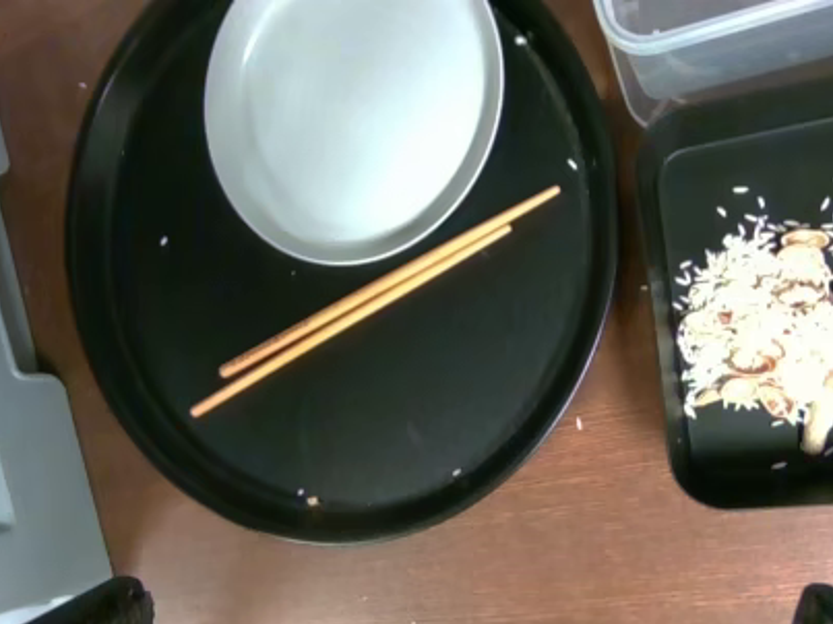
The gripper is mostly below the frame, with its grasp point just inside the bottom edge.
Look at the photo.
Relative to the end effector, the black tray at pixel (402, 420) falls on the left.
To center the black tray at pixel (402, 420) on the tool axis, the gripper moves 4.1 cm left and 12.2 cm down.
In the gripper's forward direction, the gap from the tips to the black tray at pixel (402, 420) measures 27.9 cm.
